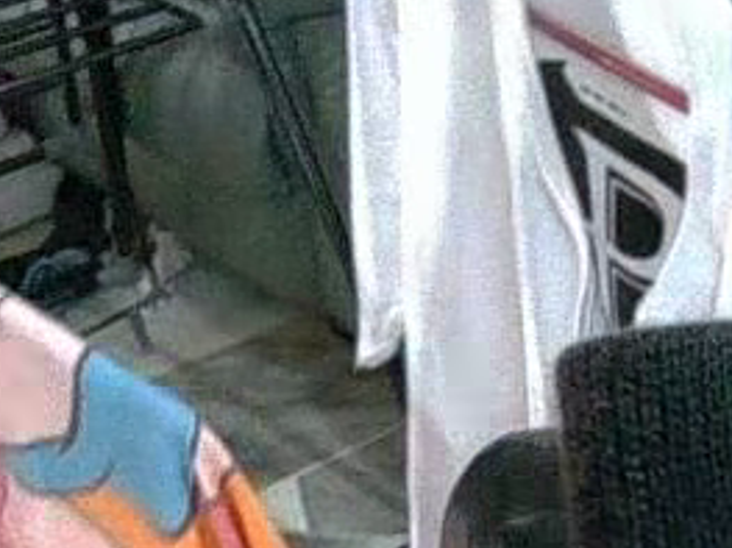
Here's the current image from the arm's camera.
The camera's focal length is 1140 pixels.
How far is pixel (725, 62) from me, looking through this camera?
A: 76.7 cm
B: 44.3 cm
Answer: B: 44.3 cm
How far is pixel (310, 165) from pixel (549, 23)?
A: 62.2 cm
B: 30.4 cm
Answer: A: 62.2 cm
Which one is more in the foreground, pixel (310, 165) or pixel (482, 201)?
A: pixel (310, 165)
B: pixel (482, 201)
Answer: B: pixel (482, 201)
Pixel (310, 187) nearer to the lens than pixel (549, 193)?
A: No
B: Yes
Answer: A: No
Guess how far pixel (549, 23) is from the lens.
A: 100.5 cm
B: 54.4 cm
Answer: B: 54.4 cm
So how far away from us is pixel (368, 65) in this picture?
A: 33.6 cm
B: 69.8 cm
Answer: B: 69.8 cm
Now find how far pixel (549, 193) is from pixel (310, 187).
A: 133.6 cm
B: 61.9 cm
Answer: B: 61.9 cm
